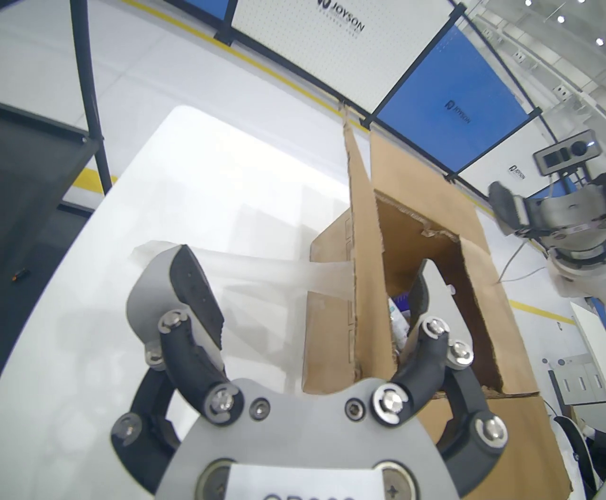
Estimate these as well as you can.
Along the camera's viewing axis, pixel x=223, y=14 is 5.1 ft out.
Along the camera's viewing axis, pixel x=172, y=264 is 0.3 ft out.
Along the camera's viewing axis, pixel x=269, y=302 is 1.1 ft out.
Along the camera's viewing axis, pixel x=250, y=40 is 5.7 ft out.
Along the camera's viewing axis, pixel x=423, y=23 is 5.3 ft out.
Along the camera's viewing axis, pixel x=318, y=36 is 5.6 ft out.
